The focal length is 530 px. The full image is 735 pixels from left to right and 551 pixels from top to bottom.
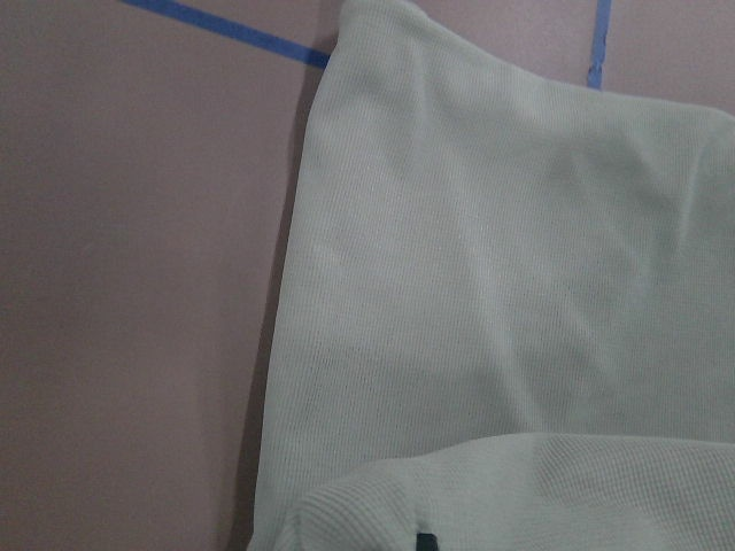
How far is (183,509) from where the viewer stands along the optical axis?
0.844 ft

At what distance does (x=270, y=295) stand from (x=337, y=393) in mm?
61

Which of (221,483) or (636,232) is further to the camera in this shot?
(636,232)

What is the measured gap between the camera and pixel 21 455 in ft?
0.808

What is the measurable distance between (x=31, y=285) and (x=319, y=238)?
0.141 metres

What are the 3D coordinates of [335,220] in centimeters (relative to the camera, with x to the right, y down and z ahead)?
(-1.7, -3.1, 28.2)

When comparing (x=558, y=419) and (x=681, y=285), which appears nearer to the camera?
(x=558, y=419)

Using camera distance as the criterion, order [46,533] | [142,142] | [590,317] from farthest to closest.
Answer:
[590,317] > [142,142] > [46,533]

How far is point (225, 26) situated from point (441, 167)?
14.4 centimetres

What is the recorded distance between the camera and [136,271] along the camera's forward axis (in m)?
0.267

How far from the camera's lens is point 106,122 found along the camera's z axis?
0.906 feet

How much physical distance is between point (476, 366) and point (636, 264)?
12.3 centimetres

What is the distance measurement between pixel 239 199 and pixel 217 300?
5.5 centimetres

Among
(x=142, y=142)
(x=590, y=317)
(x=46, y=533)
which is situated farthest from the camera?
(x=590, y=317)

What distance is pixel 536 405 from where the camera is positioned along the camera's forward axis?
293mm

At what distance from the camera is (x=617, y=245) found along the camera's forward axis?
322 mm

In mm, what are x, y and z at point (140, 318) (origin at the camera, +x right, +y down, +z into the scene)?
(-113, 20, 266)

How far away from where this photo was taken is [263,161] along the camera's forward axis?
0.291 meters

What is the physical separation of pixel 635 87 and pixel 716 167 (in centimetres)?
7.3

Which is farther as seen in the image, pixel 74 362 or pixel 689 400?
pixel 689 400

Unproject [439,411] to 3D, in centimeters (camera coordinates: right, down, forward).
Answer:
(3.7, 7.0, 27.9)

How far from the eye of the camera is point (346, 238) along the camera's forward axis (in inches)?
11.11

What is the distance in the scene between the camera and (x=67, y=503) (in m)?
0.247
